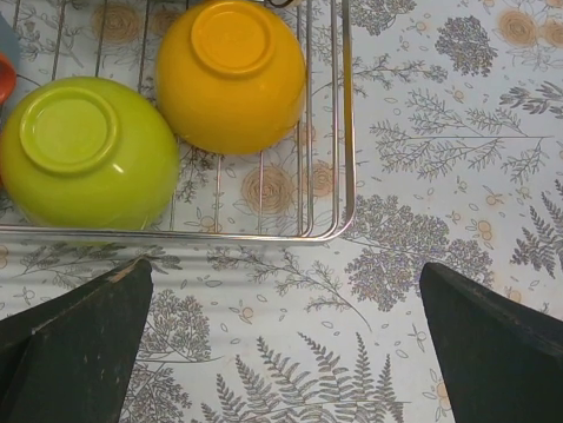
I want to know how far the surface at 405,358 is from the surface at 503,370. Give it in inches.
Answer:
Straight line: 10.2 in.
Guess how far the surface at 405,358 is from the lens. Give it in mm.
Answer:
Depth: 336 mm.
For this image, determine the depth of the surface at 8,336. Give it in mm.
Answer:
About 87 mm from the camera.
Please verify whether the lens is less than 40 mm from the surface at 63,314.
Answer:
No.
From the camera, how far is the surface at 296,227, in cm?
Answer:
That's 35.0 cm.
